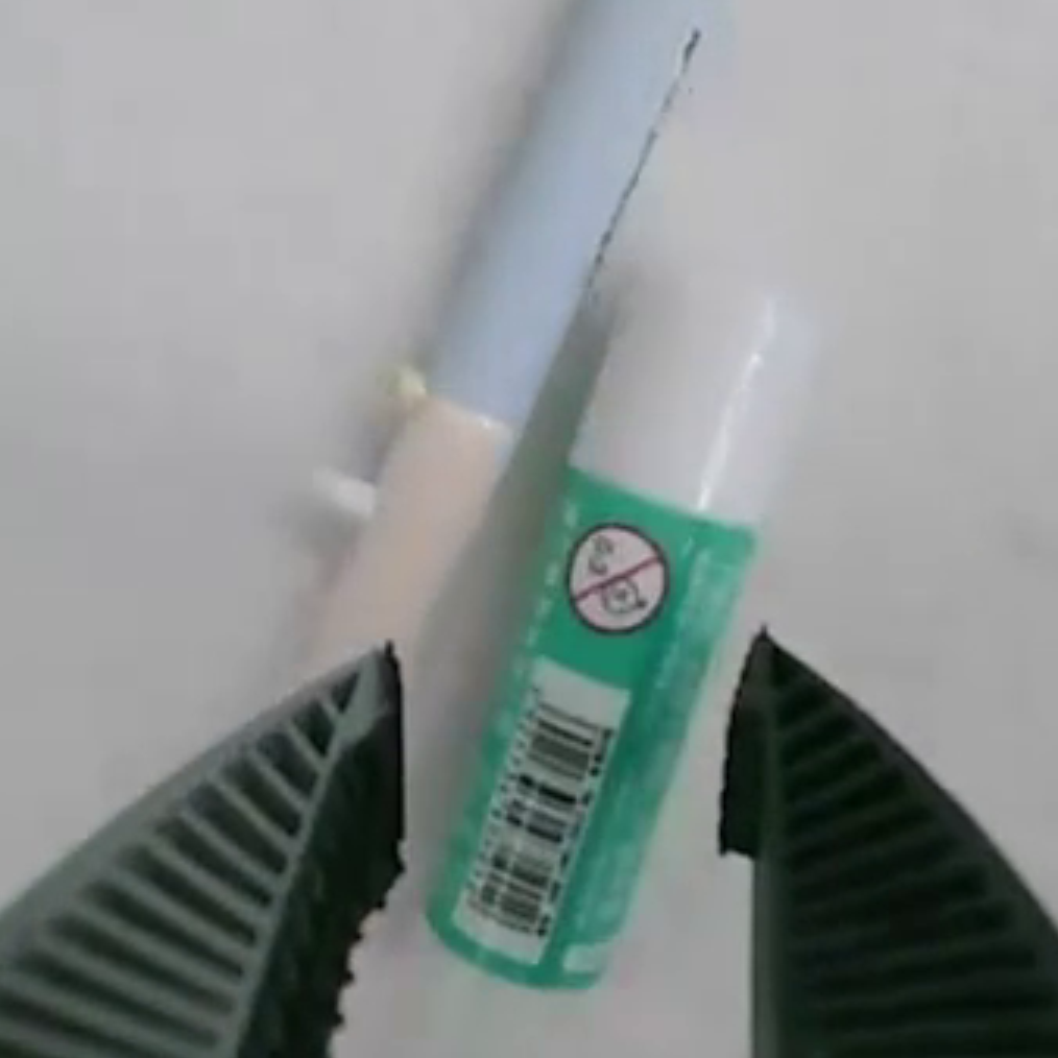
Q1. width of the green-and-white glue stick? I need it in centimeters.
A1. 1.8 cm

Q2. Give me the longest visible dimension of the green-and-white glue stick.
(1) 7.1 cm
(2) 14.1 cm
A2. (1) 7.1 cm

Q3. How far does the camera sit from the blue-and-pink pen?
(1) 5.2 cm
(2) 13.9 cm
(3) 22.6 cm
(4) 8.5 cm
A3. (2) 13.9 cm

